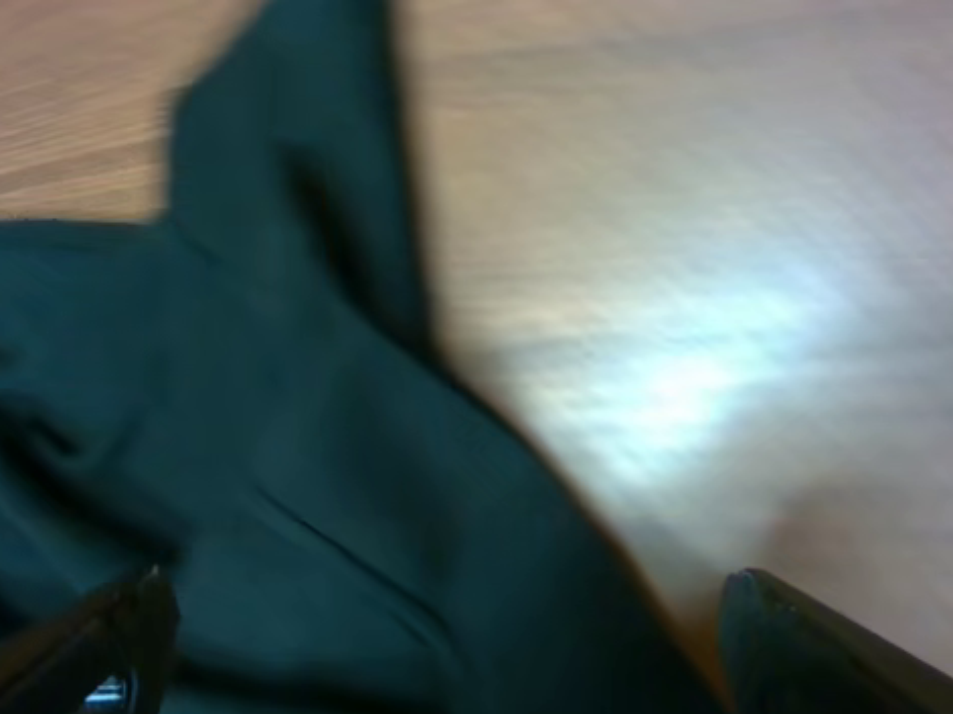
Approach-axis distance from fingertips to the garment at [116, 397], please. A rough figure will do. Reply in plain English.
172 millimeters ahead.
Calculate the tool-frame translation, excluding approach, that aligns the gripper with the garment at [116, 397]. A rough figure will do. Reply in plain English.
Move the gripper 140 millimeters left and 57 millimeters down.
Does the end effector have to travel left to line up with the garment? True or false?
true
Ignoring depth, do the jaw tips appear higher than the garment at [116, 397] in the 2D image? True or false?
False.
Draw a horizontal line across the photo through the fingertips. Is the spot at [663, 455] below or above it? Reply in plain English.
The spot at [663, 455] appears above the fingertips in the photo.
